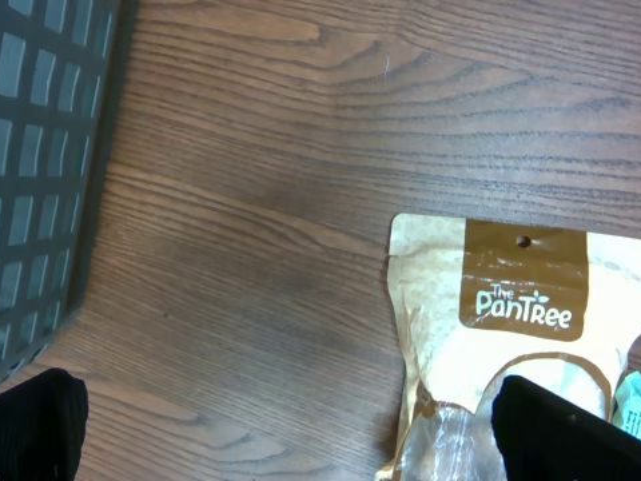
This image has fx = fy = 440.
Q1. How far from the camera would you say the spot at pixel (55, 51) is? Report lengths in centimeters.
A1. about 20.2 centimeters

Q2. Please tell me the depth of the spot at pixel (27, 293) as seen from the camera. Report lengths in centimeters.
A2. about 23.2 centimeters

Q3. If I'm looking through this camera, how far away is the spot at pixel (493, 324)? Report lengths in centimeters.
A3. about 25.6 centimeters

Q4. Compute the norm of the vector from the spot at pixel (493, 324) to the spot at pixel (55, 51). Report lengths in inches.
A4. about 10.8 inches

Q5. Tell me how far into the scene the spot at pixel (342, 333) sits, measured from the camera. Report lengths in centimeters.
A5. about 29.8 centimeters

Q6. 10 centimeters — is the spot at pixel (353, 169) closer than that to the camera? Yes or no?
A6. no

